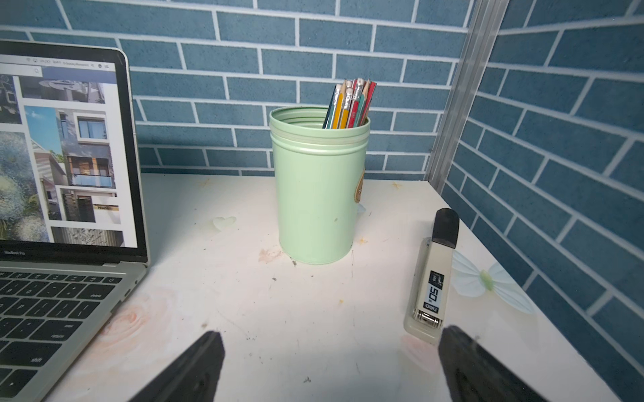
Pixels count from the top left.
**Question:** Before approaching the mint pencil cup at (318, 156), how far must I move horizontally and vertically to be lined up? Report lengths in centimeters.
**Answer:** 0.8 centimetres to the left, 3.1 centimetres up.

**Question:** Q: lateral offset of the laptop at (74, 254) from the end effector's fingertips. Report lengths in centimeters.
**Answer:** 29.2 centimetres to the left.

**Question:** Along the tool's pointing axis, how far past the tip is the laptop at (74, 254)? Report lengths in centimeters.
**Answer:** 14.7 centimetres.

